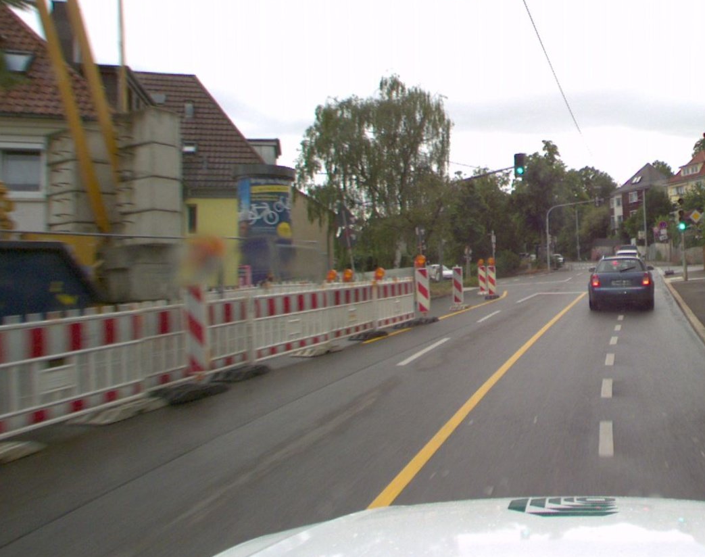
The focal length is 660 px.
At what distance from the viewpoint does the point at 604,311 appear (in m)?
15.9

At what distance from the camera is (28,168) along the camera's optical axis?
20724mm

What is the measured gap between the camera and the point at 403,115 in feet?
121

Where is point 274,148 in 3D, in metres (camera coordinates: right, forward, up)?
(-3.38, 34.37, 6.29)

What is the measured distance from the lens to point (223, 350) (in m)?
9.27

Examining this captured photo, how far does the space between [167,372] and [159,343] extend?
0.36m

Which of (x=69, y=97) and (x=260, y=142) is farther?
(x=260, y=142)

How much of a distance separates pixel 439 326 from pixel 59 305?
9393 millimetres

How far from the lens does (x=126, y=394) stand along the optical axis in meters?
7.65

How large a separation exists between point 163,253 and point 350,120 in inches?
970

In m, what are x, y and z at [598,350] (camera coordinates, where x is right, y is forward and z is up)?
(3.78, 9.65, -1.14)

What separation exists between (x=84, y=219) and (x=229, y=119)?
20.3m

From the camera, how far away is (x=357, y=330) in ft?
42.1

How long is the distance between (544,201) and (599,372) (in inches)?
2050

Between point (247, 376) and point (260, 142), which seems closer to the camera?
point (247, 376)

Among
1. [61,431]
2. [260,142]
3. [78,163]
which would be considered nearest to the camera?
[61,431]

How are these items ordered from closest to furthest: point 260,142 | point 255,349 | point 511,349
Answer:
1. point 255,349
2. point 511,349
3. point 260,142

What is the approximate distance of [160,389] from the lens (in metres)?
8.31

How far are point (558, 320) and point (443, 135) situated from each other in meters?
24.5

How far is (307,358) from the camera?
37.1ft

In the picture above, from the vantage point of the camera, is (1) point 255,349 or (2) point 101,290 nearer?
(2) point 101,290

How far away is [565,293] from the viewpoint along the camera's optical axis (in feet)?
78.7

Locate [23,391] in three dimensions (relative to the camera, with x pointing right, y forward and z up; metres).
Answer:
(-2.56, 6.59, -0.91)
